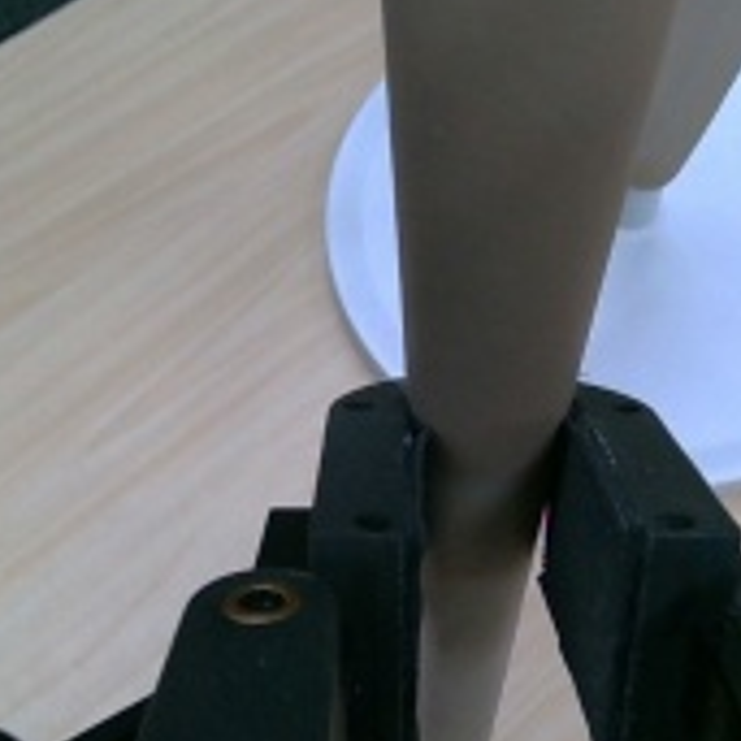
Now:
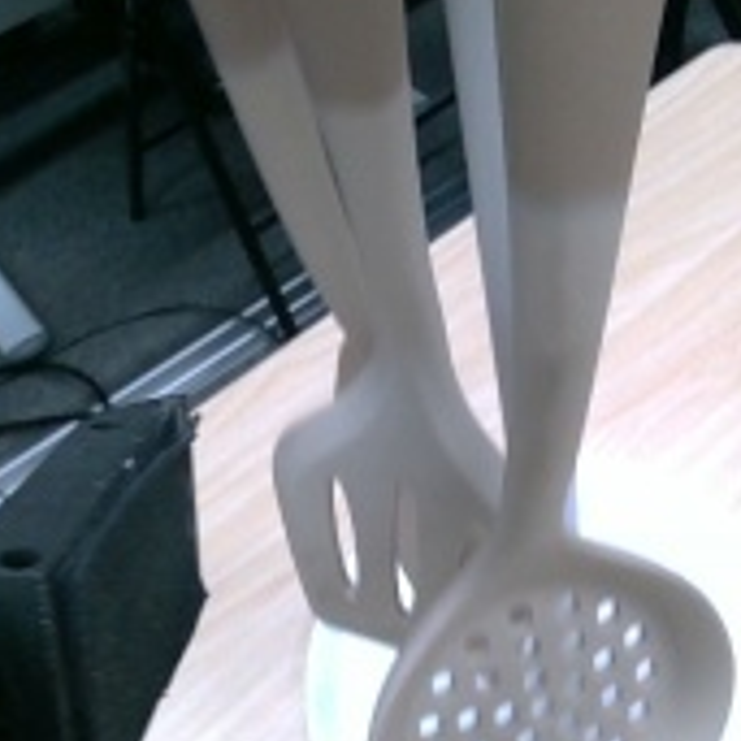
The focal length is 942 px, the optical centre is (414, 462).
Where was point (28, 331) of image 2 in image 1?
out of view
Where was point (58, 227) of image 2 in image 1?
out of view
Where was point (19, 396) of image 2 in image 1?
out of view
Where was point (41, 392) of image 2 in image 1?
out of view
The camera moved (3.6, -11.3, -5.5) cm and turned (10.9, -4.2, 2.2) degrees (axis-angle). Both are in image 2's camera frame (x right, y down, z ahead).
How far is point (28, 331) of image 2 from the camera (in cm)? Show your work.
Same point in image 1: out of view, so can't triangulate
Depth: about 138.7 cm
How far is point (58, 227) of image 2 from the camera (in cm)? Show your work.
Same point in image 1: out of view, so can't triangulate
Depth: about 156.5 cm
